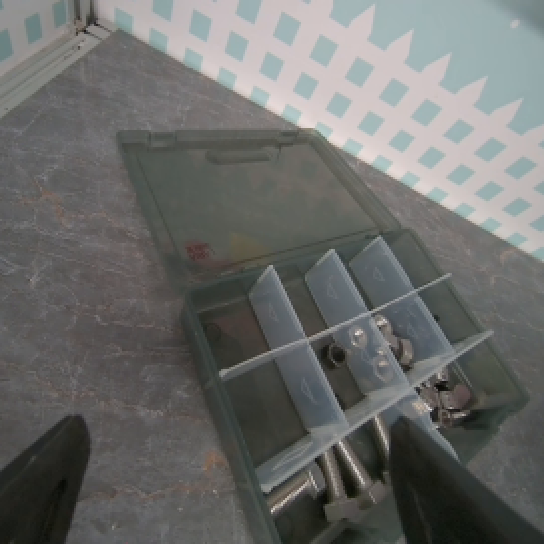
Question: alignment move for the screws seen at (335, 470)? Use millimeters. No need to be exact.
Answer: Go 79 mm right and 151 mm down.

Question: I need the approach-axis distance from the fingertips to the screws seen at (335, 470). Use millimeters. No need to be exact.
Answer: 79 mm in the pointing direction.

